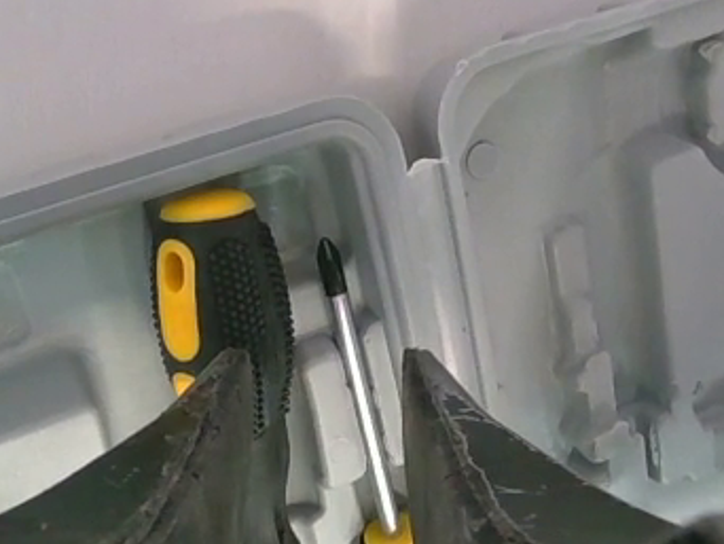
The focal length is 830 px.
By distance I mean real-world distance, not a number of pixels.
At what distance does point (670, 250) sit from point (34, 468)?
153 millimetres

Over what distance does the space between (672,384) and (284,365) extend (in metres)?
0.113

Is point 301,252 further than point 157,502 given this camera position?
Yes

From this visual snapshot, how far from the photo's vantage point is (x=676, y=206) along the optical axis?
20.2cm

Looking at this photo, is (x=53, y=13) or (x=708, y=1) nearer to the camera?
(x=53, y=13)

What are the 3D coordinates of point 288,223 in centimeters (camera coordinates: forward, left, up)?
(16.6, 1.5, 1.0)

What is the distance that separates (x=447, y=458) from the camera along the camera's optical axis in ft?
0.313

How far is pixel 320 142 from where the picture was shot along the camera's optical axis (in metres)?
0.156

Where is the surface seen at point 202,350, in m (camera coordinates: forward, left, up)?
(0.152, 0.030, -0.014)

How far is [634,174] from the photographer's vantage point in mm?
200

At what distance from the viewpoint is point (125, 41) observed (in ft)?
0.512

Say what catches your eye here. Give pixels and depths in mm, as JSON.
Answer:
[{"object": "cross-head screwdriver", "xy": [360, 396], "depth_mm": 179}]

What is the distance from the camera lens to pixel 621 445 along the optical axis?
0.714 ft

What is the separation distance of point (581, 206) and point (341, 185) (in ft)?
0.236

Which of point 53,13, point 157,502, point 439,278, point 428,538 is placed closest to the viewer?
point 157,502

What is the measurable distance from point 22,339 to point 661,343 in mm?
155

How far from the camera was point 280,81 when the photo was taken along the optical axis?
17.0 cm

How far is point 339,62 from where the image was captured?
174mm
